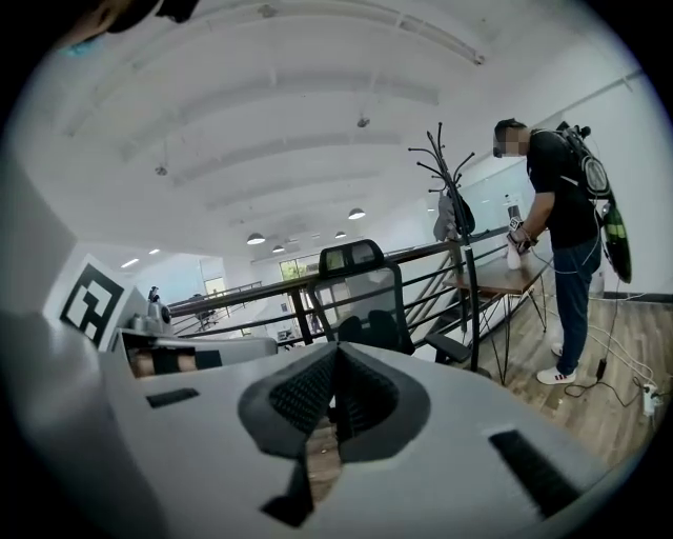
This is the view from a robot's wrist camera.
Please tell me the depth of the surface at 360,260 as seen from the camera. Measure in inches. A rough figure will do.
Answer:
That's 34 inches.
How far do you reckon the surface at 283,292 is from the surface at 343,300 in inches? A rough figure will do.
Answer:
About 16 inches.
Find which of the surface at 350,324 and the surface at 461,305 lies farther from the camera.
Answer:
It's the surface at 461,305.
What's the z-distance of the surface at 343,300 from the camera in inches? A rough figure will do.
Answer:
32 inches.
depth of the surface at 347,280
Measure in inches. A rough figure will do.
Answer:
33 inches from the camera.
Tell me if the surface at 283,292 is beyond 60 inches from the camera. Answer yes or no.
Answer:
no
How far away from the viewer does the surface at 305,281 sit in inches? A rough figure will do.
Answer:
The camera is 39 inches from the surface at 305,281.
